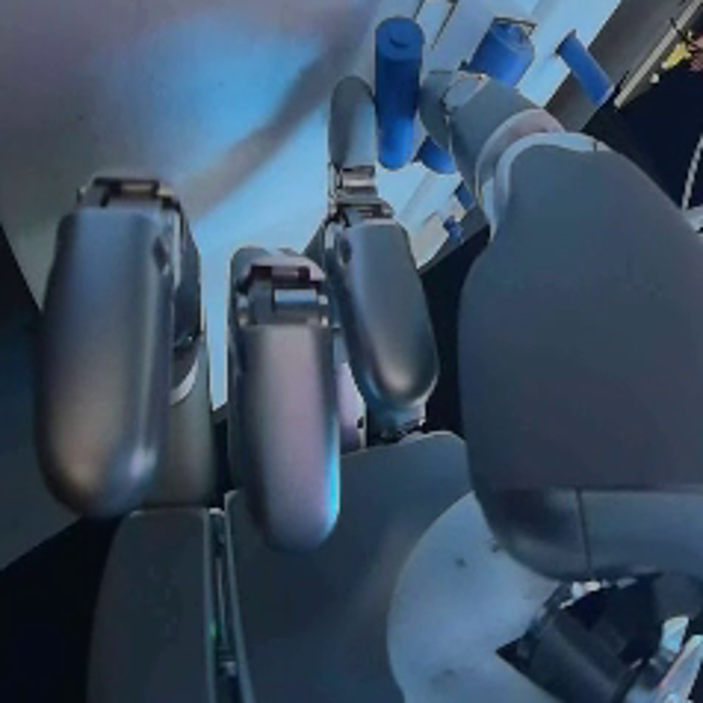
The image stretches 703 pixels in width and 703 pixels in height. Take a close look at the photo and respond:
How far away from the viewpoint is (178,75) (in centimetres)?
8.2

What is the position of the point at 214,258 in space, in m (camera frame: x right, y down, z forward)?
(-0.057, -0.028, 0.159)

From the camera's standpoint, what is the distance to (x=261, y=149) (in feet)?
0.410

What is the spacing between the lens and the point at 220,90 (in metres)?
0.094

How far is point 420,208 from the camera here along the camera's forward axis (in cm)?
28.2

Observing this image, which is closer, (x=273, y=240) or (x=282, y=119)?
(x=282, y=119)

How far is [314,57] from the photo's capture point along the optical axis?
10.4cm

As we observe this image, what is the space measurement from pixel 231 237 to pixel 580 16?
0.233 metres

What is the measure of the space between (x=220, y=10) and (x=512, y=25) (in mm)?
107

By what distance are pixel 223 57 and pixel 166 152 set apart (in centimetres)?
2.8

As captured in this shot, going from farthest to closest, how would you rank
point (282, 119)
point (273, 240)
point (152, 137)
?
1. point (273, 240)
2. point (282, 119)
3. point (152, 137)

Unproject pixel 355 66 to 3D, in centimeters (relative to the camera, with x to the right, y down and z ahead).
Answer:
(-0.1, -7.6, 11.8)

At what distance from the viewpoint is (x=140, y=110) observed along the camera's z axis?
0.084 m

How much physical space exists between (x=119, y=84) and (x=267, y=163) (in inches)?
2.53

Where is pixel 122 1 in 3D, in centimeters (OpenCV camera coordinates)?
(-4.9, -5.0, 6.0)

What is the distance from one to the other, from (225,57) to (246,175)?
0.152 feet

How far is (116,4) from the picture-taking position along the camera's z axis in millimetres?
59

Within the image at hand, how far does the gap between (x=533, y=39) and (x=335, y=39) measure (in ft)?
0.411

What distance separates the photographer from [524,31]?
0.122m

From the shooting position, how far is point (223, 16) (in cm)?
7.6

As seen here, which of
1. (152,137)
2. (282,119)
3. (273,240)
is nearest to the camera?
(152,137)
